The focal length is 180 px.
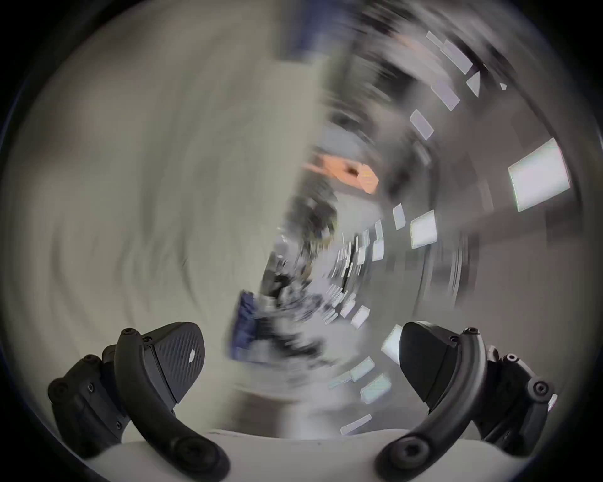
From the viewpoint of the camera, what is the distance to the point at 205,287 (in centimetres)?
43.2

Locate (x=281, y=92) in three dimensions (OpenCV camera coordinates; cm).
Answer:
(-5.8, -44.5, 41.2)

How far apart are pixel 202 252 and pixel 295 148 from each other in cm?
76.4

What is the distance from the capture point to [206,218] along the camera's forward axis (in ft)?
1.204

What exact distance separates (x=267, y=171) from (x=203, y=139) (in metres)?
0.414

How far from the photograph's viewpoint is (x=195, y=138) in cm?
22.9

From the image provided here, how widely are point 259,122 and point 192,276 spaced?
0.430 metres

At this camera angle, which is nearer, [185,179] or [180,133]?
[180,133]

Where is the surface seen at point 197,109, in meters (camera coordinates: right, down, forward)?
(-0.158, -0.201, 0.191)

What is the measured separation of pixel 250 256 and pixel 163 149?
0.637 m

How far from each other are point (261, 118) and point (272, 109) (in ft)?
0.206

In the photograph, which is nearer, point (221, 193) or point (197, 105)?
point (197, 105)

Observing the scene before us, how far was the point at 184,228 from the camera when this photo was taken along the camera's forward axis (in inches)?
11.75

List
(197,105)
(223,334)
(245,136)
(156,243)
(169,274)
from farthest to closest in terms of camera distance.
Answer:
1. (223,334)
2. (245,136)
3. (169,274)
4. (156,243)
5. (197,105)

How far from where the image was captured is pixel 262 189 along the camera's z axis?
67.1cm

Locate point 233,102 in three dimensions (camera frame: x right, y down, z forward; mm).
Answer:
(-131, -268, 262)

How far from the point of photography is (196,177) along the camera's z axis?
28.1 cm

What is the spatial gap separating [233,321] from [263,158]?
2.151 feet

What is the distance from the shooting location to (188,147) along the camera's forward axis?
0.224 metres

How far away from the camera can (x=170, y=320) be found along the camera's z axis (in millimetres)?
283

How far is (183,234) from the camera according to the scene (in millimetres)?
302

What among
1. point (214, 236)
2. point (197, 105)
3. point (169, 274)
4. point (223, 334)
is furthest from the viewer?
point (223, 334)

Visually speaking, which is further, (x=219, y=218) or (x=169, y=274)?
(x=219, y=218)
